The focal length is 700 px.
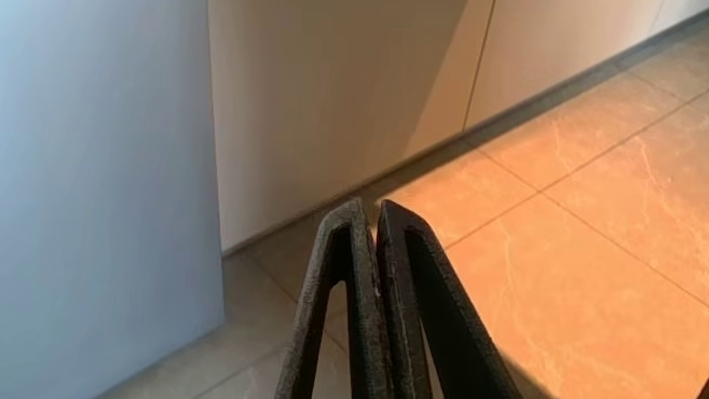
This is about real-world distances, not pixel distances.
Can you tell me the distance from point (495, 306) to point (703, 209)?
557 mm

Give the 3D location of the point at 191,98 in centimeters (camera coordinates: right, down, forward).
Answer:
(-19.5, -11.8, 82.0)

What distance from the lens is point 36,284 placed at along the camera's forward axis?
31.79 inches

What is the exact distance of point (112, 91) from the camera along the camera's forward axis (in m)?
0.740

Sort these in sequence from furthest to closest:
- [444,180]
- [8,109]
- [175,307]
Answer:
[444,180] > [175,307] > [8,109]

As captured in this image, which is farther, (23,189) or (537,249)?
(537,249)

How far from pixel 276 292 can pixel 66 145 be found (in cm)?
56.5

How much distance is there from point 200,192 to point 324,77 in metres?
0.289

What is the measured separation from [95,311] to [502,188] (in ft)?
2.939

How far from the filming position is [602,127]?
1687mm

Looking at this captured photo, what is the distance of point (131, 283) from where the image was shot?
3.014ft

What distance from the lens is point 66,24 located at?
2.187 ft

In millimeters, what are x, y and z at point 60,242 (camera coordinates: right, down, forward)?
(-348, 50, 800)

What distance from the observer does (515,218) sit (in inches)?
56.00

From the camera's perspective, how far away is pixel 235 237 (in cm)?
115.6

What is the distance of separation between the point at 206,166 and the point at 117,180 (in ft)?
0.414

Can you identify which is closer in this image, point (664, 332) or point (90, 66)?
point (90, 66)

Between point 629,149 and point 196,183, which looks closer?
point 196,183

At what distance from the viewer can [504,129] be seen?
1.654 metres

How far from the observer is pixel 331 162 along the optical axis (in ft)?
4.009

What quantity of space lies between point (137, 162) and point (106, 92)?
106 millimetres

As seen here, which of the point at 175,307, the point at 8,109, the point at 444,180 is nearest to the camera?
the point at 8,109

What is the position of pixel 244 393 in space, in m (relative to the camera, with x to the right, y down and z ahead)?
(-0.176, 0.303, 1.067)
